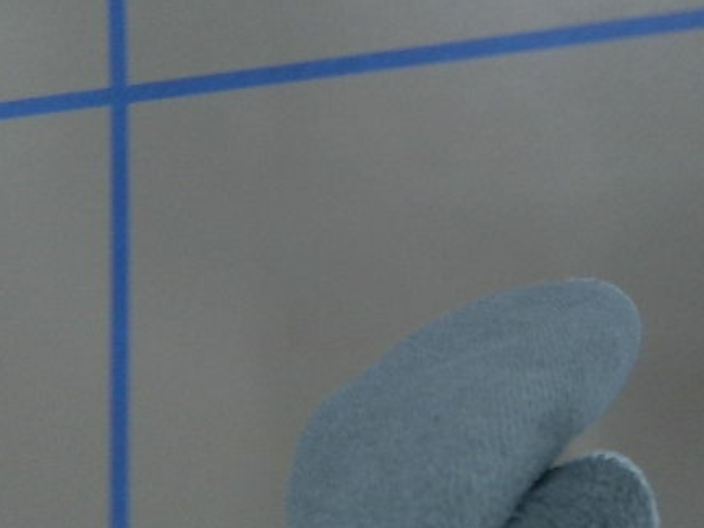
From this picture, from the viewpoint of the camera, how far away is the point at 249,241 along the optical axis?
39.5 cm

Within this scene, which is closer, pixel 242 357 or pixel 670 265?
pixel 670 265

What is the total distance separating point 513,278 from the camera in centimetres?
36.8

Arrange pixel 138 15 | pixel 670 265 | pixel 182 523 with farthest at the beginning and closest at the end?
pixel 138 15 > pixel 182 523 > pixel 670 265

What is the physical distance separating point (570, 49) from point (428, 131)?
0.271 ft

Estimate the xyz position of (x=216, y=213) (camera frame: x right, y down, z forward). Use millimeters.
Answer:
(-71, -27, 400)

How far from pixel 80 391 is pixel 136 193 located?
0.107 metres

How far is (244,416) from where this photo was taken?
386 mm

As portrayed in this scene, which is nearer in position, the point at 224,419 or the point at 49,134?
the point at 224,419

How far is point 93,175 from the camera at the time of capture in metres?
0.416

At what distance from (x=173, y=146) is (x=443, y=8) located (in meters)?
0.160

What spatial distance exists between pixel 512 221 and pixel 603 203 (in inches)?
1.78

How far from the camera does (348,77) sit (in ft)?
1.293

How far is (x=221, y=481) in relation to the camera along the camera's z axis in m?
0.384

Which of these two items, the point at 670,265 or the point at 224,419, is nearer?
the point at 670,265

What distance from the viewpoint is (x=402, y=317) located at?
376 millimetres

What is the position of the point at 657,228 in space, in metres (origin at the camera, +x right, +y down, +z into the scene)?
(0.148, -0.017, 0.357)

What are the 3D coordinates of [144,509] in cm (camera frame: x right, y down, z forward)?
(-10.4, 12.3, 39.1)

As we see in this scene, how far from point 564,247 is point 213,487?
0.692ft

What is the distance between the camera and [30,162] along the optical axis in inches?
16.69

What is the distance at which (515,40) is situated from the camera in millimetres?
379

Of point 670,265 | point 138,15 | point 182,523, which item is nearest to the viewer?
point 670,265

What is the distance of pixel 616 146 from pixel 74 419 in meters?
0.309
